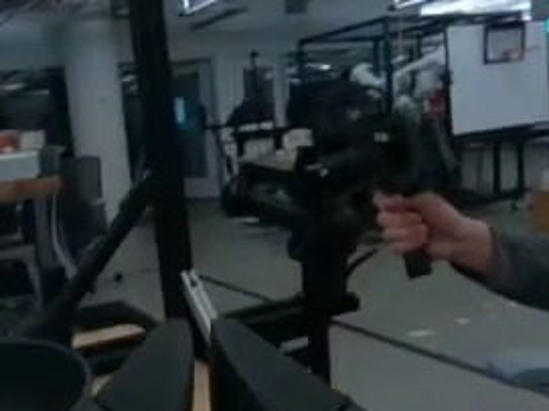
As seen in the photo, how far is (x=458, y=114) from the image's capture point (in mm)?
5259

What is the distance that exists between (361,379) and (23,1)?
146.17 inches

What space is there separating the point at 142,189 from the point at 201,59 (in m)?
4.735

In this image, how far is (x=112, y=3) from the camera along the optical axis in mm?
5021

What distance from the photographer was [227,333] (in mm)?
98

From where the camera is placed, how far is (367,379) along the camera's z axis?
299.7 cm

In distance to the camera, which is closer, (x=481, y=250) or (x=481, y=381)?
(x=481, y=250)

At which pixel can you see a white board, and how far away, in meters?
(501, 84), 5.345 meters

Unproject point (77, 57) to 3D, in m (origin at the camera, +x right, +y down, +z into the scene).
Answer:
(-1.521, -1.149, 4.960)

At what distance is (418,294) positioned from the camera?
4278 millimetres

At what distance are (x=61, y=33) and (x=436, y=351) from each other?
138.93 inches

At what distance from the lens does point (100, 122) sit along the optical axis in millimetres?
5021

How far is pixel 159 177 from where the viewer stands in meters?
0.810

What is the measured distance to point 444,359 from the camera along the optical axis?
317.7 centimetres

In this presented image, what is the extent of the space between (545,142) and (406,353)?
9.804 feet

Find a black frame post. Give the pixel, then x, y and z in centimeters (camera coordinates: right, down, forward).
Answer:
[142, 73], at (-16.1, -16.0, 79.2)

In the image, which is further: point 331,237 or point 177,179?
point 331,237

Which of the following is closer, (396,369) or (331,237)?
(331,237)

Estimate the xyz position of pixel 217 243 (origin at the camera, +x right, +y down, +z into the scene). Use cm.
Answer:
(-46.9, 31.1, 528.7)
